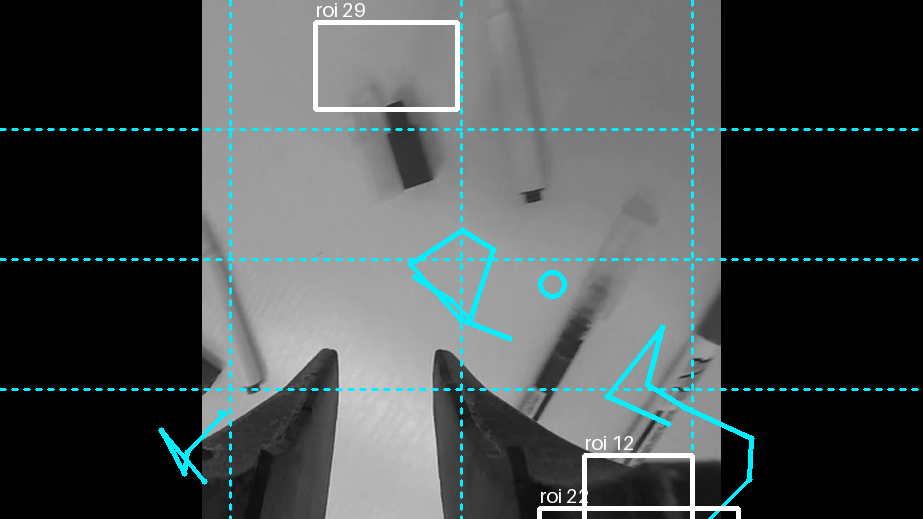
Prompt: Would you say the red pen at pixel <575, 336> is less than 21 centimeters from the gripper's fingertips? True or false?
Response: True

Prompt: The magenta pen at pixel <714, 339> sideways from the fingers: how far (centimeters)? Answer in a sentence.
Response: Compared with the fingertips, the magenta pen at pixel <714, 339> sits off to the side by 13.5 centimeters right.

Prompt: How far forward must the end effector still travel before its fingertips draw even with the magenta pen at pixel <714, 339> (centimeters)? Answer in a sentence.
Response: In the pointing direction, the distance still to close between the jaws and the magenta pen at pixel <714, 339> is 3.2 centimeters.

